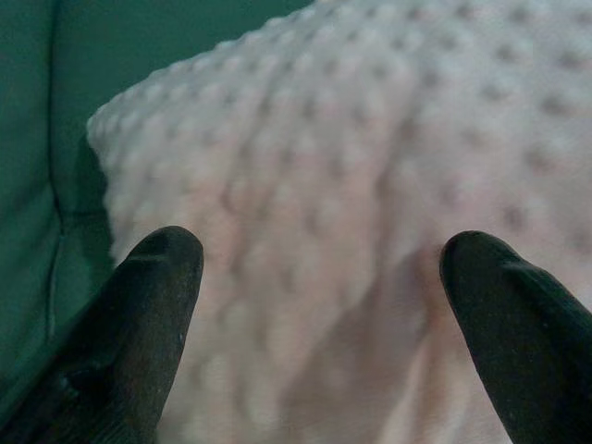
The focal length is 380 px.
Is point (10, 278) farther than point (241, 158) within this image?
Yes

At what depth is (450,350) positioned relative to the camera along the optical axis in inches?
3.97

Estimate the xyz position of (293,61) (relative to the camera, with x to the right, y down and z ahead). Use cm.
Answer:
(-0.2, -6.4, 14.5)

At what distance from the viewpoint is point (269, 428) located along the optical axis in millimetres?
106

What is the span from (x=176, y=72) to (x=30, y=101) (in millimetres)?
160

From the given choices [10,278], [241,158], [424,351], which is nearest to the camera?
[424,351]

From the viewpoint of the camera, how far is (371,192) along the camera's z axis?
11.7 cm

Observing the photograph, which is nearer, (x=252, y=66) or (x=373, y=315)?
(x=373, y=315)

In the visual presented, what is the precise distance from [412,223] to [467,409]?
0.05 m

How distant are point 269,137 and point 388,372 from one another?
0.278ft

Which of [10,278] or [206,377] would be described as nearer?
[206,377]

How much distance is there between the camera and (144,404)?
0.227ft

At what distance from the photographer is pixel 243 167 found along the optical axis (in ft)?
0.43

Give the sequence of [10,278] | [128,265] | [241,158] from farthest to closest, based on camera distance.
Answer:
[10,278]
[241,158]
[128,265]

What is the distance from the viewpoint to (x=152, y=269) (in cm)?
7.7

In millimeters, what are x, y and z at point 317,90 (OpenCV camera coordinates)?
(7, -49, 134)

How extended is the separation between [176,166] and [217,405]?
0.273ft

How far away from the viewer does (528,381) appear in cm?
6.7

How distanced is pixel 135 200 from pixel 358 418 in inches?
4.30

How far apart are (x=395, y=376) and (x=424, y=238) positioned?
40 mm

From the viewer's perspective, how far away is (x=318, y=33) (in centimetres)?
14.9

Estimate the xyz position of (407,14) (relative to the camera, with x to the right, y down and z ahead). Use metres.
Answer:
(0.042, -0.081, 0.142)

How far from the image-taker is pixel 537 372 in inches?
2.55
